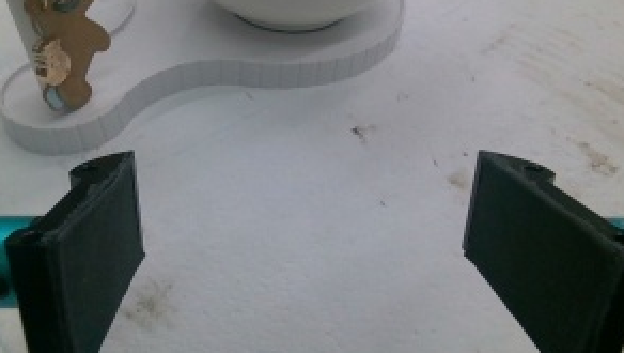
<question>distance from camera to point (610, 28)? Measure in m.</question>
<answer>0.328</answer>
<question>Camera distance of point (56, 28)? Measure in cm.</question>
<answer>16.7</answer>
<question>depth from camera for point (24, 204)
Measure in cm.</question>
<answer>17.5</answer>
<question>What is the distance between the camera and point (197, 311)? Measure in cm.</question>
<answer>15.8</answer>
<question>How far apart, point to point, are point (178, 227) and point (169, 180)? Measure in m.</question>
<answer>0.025</answer>
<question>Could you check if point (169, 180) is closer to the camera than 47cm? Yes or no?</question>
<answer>yes</answer>
